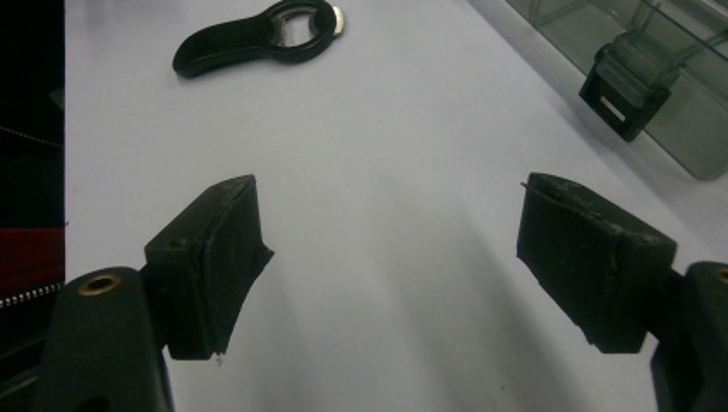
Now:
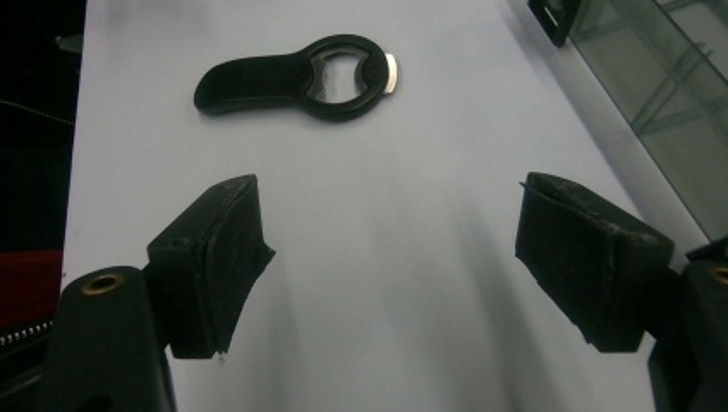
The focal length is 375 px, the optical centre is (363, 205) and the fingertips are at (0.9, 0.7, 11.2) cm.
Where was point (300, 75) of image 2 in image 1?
[263, 30]
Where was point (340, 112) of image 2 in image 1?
[299, 51]
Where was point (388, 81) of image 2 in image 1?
[337, 24]
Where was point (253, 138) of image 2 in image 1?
[228, 87]
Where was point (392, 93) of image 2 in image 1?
[341, 33]
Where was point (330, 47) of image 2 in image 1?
[286, 7]
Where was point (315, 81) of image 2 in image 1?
[275, 34]
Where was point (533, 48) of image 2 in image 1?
out of view
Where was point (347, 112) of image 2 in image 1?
[305, 51]
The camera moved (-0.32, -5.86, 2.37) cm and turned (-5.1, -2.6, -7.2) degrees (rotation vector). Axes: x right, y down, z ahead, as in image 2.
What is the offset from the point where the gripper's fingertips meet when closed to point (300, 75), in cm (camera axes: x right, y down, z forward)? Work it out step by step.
Same point in image 1: (263, 30)
Lens distortion: small
With the camera's turn undone = (263, 30) rotated by (5.1, 2.6, 7.2) degrees = (302, -21)
Parallax in y = -21 - 75 = -96 px
Pixels from centre = -21 - 205 = -226 px
Depth = (focal length * move down - pixels from centre * move ahead) / parallax = (375 * (-5.86) - (-226) * 2.37) / (-96) = (-2197.5 - (-535.62)) / (-96) = -1661.88 / (-96) = 17.3 cm
Right of the camera = (x - centre x) * depth / focal length = (300 - 363) * 17.3 / 375 = -2.9 cm
Down from the camera = (y - centre y) * depth / focal length = (75 - 205) * 17.3 / 375 = -6.0 cm
Offset = (right, down, depth) - fingertips = (-2.9, -6.0, 17.3) - (0.9, 0.7, 11.2) = (-3.8, -6.7, 6.1) cm
Would closing now pinch that exact spot? no
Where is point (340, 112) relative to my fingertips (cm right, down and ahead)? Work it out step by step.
Same point in image 1: (299, 51)
Lens distortion: small
With the camera's turn undone = (299, 51) rotated by (5.1, 2.6, 7.2) degrees = (337, 5)
Parallax in y = 5 - 112 = -107 px
Pixels from centre = 5 - 205 = -200 px
Depth = (focal length * move down - pixels from centre * move ahead) / parallax = (375 * (-5.86) - (-200) * 2.37) / (-107) = (-2197.5 - (-474)) / (-107) = -1723.5 / (-107) = 16.1 cm
Right of the camera = (x - centre x) * depth / focal length = (340 - 363) * 16.1 / 375 = -1.0 cm
Down from the camera = (y - centre y) * depth / focal length = (112 - 205) * 16.1 / 375 = -4.0 cm
Offset = (right, down, depth) - fingertips = (-1.0, -4.0, 16.1) - (0.9, 0.7, 11.2) = (-1.9, -4.7, 4.9) cm
Would closing now pinch that exact spot? no
